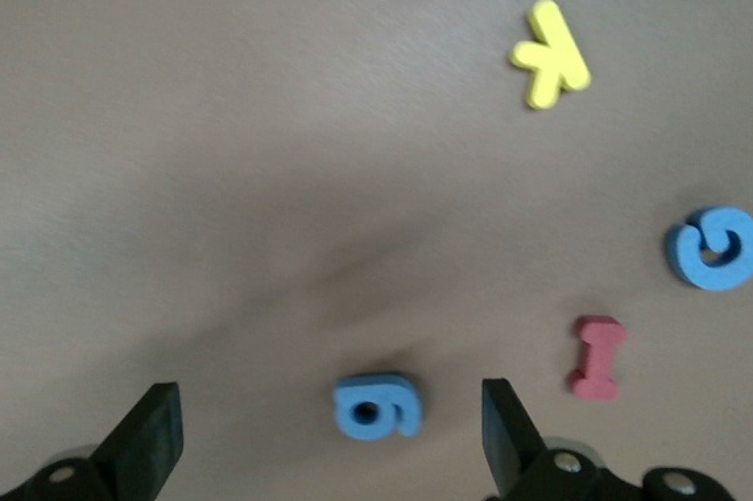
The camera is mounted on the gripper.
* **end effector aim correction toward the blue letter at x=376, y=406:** 0.015 metres right, 0.028 metres down
